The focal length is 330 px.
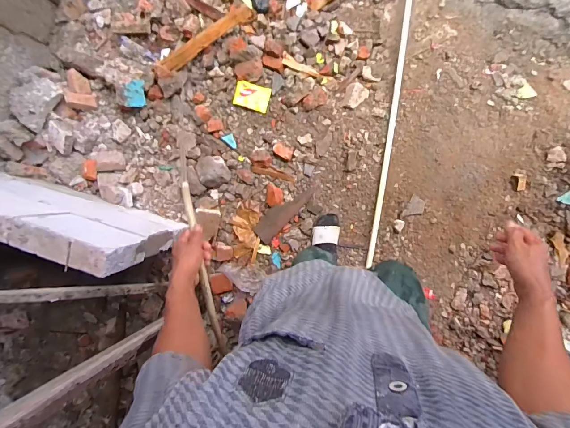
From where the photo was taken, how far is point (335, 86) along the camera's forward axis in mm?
1333

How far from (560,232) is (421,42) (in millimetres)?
895

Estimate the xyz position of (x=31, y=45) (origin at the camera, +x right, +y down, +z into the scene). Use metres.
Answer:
(-1.033, -0.685, 1.356)

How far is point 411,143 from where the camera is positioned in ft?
4.226

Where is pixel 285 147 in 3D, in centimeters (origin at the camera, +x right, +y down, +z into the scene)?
(0.1, -26.8, 133.4)

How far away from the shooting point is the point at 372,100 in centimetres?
131.4

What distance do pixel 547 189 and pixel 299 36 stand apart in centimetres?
112.1

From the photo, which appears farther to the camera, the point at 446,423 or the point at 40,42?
the point at 40,42

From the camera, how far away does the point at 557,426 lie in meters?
0.317

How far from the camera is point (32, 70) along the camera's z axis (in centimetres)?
134.1

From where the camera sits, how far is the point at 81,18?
147.3cm

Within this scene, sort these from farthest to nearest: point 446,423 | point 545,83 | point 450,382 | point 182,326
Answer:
point 545,83, point 182,326, point 450,382, point 446,423

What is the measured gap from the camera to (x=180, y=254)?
2.024 ft

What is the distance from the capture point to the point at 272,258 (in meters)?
1.336

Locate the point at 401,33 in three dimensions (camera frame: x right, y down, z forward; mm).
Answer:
(456, -705, 1305)

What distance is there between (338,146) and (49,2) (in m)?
1.334

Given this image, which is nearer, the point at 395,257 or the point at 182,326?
the point at 182,326

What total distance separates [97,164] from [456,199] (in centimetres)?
143.9

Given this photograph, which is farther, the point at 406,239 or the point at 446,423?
the point at 406,239

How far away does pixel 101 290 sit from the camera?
997 mm

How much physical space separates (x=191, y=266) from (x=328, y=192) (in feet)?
2.687

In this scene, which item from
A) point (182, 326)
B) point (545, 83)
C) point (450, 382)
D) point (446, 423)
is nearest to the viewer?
point (446, 423)

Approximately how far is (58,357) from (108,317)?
0.330 m
